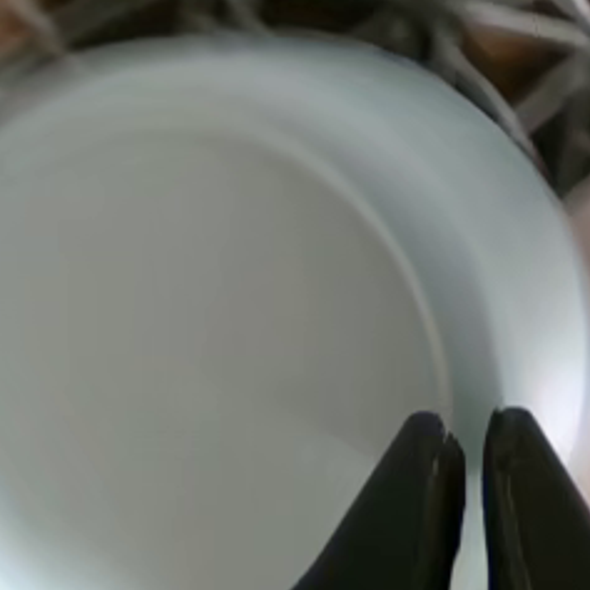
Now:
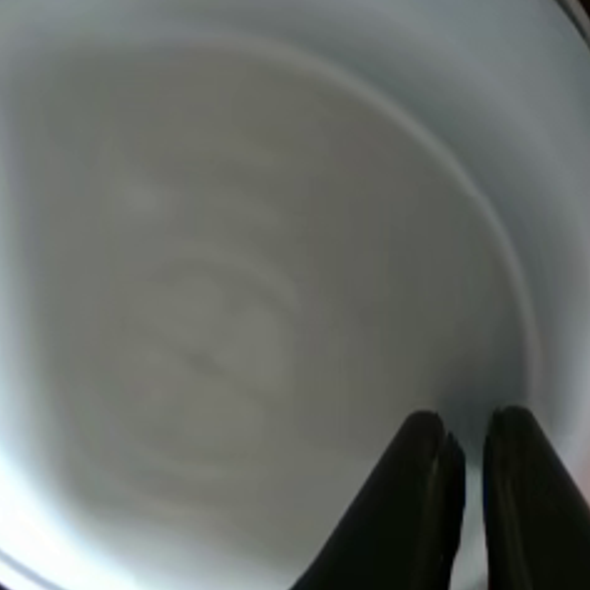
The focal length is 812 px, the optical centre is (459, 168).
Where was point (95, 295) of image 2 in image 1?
[98, 427]
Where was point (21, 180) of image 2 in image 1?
[23, 329]
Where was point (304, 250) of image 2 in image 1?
[293, 365]
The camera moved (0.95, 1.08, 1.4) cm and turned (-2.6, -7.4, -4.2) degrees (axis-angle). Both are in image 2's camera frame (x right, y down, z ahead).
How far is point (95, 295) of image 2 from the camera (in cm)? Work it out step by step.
In image 1: (98, 427)
Lens distortion: small
Corrected for the turn = (98, 427) rotated by (2.6, 7.4, 4.2) degrees = (206, 354)
Disparity in x = 206 − 95 = 111 px
Pixels from centre = 206 − 459 = -253 px
Depth = (focal length × move right − pixels from centre × move ahead) / disparity = (812 × 0.95 − (-253) × 1.4) / 111 = (771.4 − (-354.2)) / 111 = 1125.6 / 111 = 10.1 cm
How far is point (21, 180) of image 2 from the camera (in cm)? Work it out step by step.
In image 1: (23, 329)
Lens distortion: small
Corrected for the turn = (23, 329) rotated by (2.6, 7.4, 4.2) degrees = (144, 256)
Disparity in x = 144 − 21 = 123 px
Pixels from centre = 144 − 459 = -315 px
Depth = (focal length × move right − pixels from centre × move ahead) / disparity = (812 × 0.95 − (-315) × 1.4) / 123 = (771.4 − (-441)) / 123 = 1212.4 / 123 = 9.9 cm
